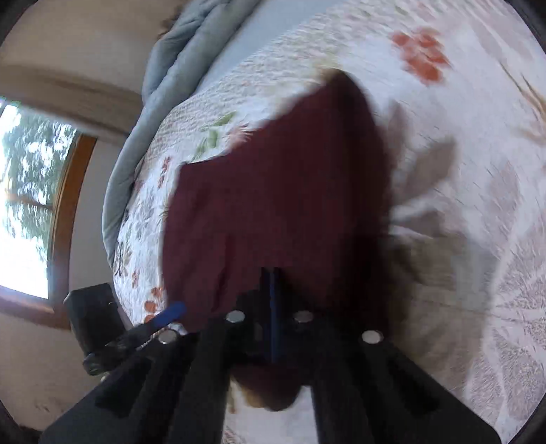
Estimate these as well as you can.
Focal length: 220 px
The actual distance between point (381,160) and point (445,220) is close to 7.0 centimetres.
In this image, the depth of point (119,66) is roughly 99.9 centimetres.
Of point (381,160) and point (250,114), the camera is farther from point (250,114).
